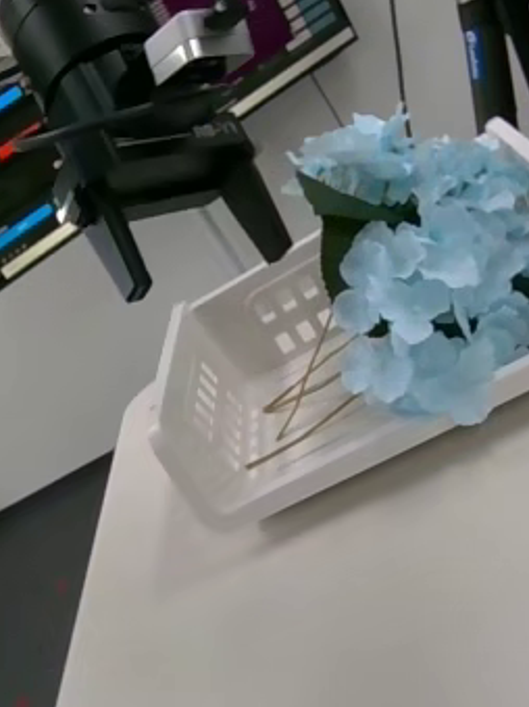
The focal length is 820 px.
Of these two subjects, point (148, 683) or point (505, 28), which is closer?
point (148, 683)

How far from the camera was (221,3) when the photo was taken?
1.299 feet

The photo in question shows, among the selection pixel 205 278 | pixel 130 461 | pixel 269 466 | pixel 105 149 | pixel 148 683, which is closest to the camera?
pixel 105 149

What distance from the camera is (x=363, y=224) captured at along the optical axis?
0.603 m

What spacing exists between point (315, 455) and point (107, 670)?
0.241 meters

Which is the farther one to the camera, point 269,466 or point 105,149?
point 269,466

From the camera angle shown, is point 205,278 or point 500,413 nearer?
point 500,413

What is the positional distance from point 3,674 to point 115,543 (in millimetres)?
1633

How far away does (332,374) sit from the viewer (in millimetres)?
790

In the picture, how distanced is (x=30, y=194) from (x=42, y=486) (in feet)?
4.674

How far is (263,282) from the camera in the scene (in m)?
0.826

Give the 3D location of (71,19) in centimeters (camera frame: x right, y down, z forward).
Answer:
(-10.6, -18.4, 46.3)

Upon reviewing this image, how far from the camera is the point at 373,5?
223.1 cm

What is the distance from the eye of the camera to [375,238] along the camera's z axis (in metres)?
0.585

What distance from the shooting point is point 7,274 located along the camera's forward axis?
1.855m

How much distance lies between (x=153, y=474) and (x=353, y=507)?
30.0cm

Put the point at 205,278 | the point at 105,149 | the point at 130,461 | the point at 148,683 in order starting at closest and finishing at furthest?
the point at 105,149, the point at 148,683, the point at 130,461, the point at 205,278

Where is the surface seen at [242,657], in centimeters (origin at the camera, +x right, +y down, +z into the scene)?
(-1.5, 21.0, 55.1)

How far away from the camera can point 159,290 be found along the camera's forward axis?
258.7 cm

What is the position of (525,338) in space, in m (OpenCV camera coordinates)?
(0.195, -0.010, 0.615)

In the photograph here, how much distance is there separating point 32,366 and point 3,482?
52.0cm

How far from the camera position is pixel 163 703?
558 mm

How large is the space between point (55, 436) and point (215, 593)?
7.651 feet
